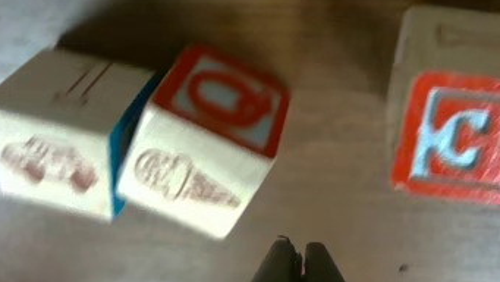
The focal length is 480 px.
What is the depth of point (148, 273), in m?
0.182
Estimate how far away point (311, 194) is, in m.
0.147
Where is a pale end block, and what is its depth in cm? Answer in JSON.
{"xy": [60, 112], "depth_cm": 10.8}
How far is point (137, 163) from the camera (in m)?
0.106
